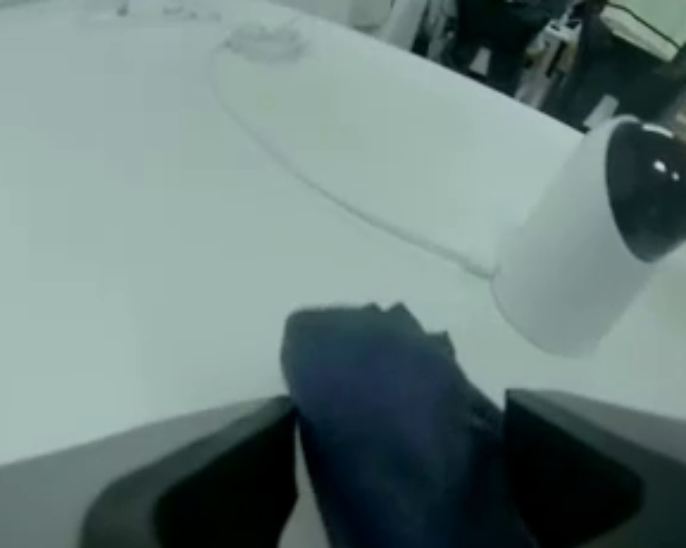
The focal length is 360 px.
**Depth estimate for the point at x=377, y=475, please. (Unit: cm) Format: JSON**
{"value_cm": 9.5}

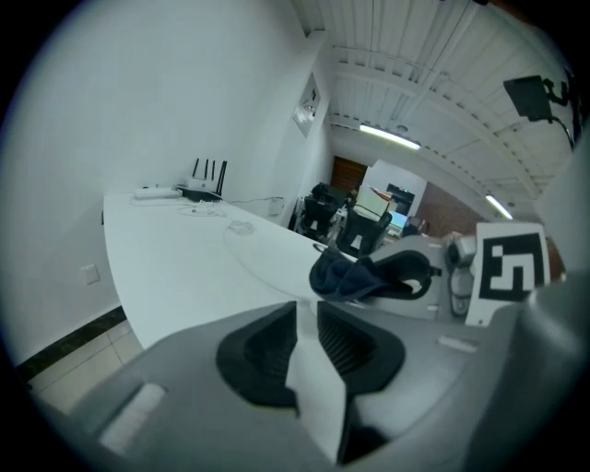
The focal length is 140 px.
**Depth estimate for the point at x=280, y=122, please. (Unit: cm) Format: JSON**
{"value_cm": 101.2}

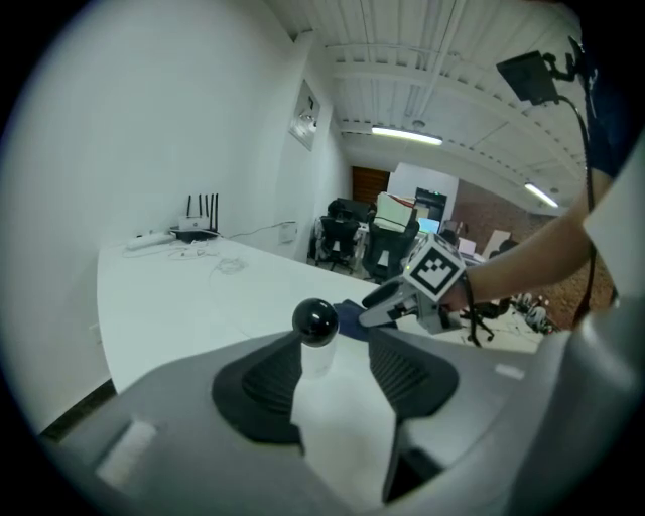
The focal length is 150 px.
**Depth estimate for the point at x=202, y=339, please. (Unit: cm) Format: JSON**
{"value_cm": 19.1}

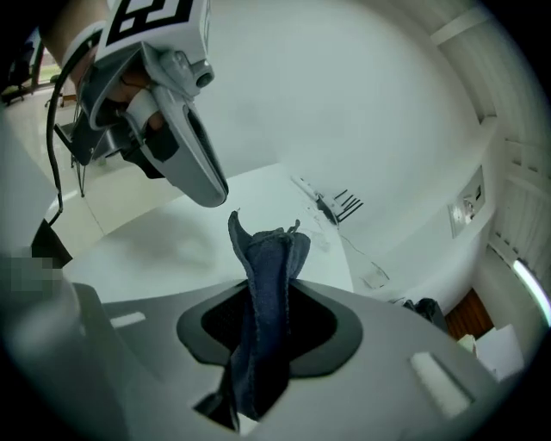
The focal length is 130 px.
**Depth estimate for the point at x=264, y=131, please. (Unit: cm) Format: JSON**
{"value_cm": 85.1}

